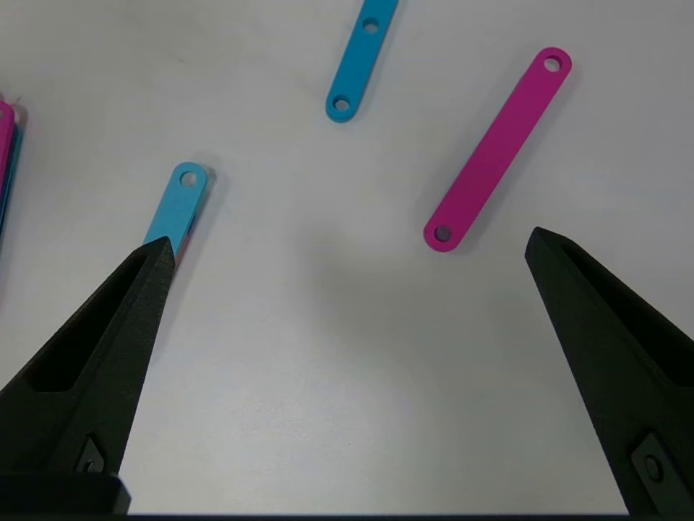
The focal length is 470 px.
- Okay, and how long is the pink strip at pixel x=482, y=172?
- about 13.0 cm
- To grasp the pink strip at pixel x=482, y=172, what opening width is needed?
- about 1.9 cm
- how far away is the pink strip at pixel x=482, y=172 from the camera in this shot
- about 24.8 cm
